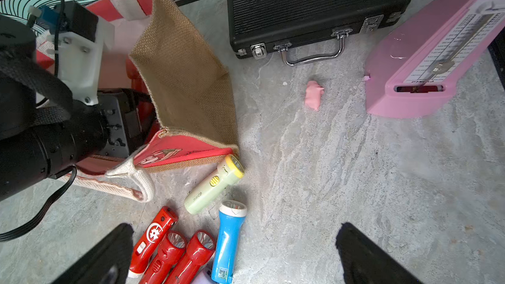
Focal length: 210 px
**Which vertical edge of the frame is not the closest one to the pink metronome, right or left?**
Left

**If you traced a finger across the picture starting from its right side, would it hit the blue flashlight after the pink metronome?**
Yes

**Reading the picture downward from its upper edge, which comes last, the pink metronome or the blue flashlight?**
The blue flashlight

